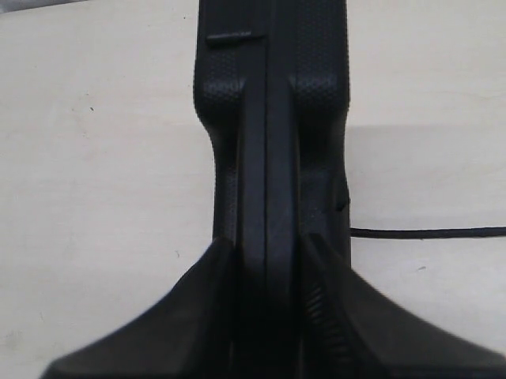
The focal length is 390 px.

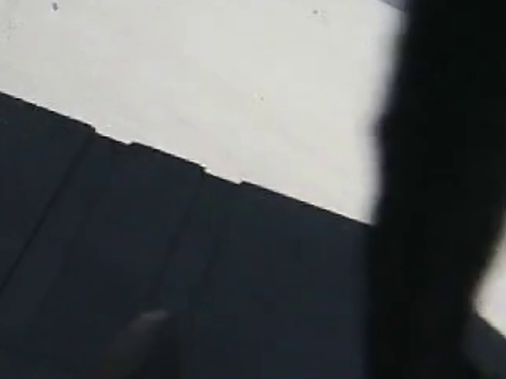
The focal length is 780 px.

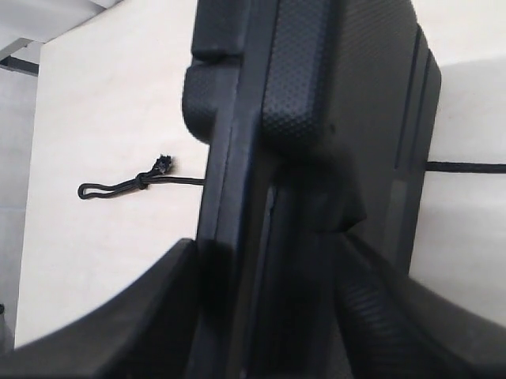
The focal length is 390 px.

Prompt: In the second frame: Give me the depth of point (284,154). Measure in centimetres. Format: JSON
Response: {"result_cm": 36.6}

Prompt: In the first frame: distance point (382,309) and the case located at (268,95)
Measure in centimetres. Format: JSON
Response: {"result_cm": 7.5}

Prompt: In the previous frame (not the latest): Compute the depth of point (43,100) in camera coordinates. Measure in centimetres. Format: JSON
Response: {"result_cm": 35.1}

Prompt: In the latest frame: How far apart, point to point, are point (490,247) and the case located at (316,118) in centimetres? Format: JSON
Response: {"result_cm": 21.8}

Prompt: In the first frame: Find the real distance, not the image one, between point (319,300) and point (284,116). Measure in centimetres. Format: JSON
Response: {"result_cm": 5.8}

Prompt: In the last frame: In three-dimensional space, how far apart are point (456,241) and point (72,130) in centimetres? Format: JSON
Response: {"result_cm": 55.8}

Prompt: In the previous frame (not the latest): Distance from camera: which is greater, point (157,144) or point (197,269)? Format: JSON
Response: {"result": "point (157,144)"}

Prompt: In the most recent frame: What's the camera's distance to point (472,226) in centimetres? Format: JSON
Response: {"result_cm": 27.0}

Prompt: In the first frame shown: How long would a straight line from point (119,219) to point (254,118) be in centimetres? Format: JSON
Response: {"result_cm": 29.1}

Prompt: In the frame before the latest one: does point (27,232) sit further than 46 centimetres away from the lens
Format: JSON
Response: {"result": false}

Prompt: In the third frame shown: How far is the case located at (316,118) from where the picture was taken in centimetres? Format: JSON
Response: {"result_cm": 10.9}

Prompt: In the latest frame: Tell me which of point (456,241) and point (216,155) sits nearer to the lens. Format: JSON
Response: {"result": "point (216,155)"}

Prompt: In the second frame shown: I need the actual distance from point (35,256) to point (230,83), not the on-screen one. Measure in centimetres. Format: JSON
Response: {"result_cm": 18.6}

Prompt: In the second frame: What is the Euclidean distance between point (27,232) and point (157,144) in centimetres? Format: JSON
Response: {"result_cm": 12.5}

